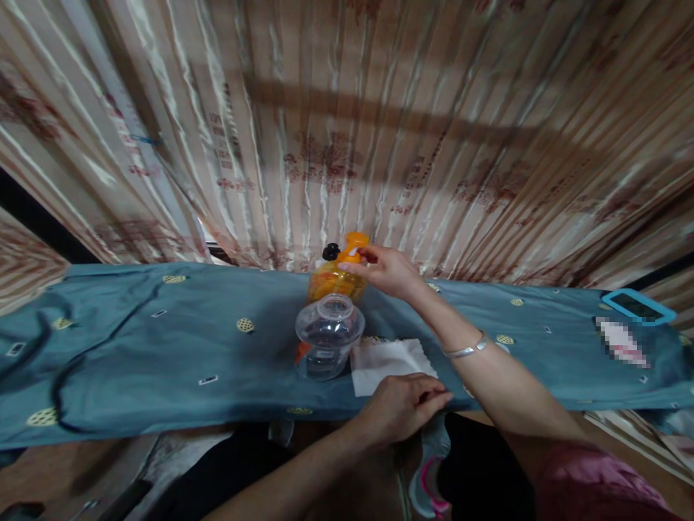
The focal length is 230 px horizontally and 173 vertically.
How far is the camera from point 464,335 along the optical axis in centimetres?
23.3

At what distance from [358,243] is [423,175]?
62.3 cm

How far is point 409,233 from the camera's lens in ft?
3.036

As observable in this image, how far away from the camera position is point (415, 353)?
42.9 centimetres

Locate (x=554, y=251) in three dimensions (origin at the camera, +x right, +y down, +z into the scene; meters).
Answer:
(1.011, -0.058, 1.035)

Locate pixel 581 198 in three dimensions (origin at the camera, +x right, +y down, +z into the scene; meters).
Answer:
(0.965, -0.340, 0.874)

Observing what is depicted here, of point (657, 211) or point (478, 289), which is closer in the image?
point (478, 289)

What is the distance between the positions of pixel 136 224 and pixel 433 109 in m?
1.159

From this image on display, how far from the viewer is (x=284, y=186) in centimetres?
81.5

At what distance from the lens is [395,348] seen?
0.433 metres

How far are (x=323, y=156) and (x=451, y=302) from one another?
0.664 meters

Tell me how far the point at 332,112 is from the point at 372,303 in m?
0.660

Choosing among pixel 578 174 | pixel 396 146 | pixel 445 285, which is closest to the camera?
pixel 445 285

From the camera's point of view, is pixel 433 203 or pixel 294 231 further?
pixel 294 231

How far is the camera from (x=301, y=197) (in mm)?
825

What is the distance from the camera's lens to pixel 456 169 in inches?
29.97

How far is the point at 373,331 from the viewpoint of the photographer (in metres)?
0.474

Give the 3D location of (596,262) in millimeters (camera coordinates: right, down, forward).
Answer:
(1246, 14, 1042)

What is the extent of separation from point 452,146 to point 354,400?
880 millimetres

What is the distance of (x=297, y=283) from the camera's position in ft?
1.856

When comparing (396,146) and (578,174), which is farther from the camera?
(578,174)

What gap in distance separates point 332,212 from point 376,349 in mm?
646

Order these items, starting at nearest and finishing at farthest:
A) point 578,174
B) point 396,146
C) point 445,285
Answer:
point 445,285, point 396,146, point 578,174
